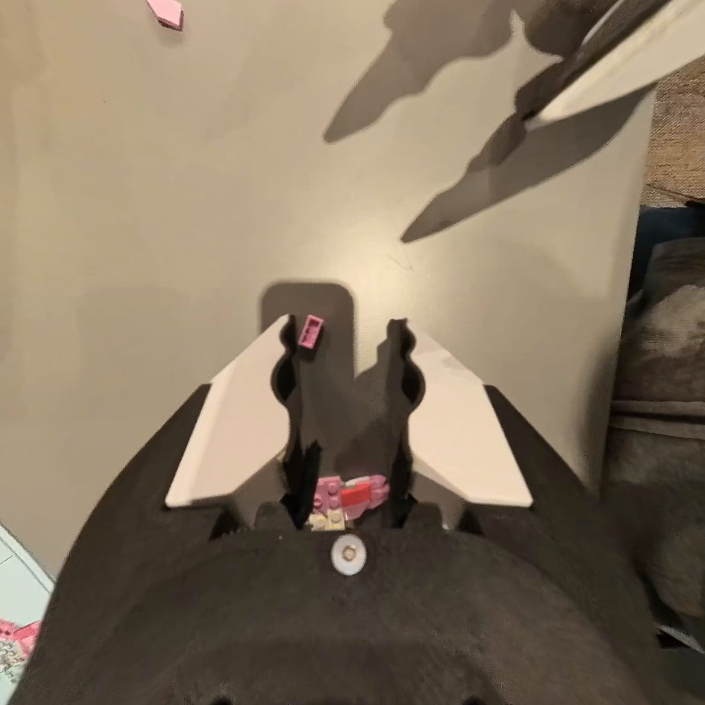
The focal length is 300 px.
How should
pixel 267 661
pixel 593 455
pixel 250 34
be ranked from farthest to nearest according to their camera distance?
pixel 593 455
pixel 250 34
pixel 267 661

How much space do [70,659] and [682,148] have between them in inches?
51.56

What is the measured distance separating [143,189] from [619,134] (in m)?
0.230

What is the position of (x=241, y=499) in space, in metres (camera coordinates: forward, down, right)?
(0.063, 0.031, -0.023)

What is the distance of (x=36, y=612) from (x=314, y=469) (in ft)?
0.605

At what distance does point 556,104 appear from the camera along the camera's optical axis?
5.4 centimetres

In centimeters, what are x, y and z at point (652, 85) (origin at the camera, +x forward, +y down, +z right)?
(13.9, -12.6, 14.1)

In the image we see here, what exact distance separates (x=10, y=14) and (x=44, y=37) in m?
0.015

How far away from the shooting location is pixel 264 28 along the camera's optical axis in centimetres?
13.1

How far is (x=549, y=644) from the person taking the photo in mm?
41

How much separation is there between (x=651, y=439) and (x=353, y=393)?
16.8 centimetres

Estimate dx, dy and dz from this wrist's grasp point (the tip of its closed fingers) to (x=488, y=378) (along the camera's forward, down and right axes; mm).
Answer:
(10, 29, 74)

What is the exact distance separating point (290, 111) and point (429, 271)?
0.099 meters

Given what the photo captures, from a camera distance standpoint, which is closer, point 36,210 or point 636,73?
point 636,73

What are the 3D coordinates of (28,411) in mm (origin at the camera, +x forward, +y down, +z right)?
(155, 31, -170)

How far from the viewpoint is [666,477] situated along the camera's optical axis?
0.154 metres

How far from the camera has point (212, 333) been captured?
0.153 meters

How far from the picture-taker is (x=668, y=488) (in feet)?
0.498

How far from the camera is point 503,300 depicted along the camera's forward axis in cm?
15.5

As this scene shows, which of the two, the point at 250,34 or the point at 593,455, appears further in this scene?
the point at 593,455

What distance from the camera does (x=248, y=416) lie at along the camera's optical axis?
8.2cm

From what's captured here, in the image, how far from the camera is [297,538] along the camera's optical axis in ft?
0.171

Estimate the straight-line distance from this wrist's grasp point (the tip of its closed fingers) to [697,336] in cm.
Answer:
19.3

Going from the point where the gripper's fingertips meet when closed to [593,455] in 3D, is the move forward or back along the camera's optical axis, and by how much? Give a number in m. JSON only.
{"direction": "forward", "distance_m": 0.019}

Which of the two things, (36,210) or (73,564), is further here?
(36,210)

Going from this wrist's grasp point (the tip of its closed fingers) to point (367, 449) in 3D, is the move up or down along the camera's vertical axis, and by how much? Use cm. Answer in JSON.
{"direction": "down", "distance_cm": 6.9}

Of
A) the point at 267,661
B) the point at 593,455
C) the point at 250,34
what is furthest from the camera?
the point at 593,455
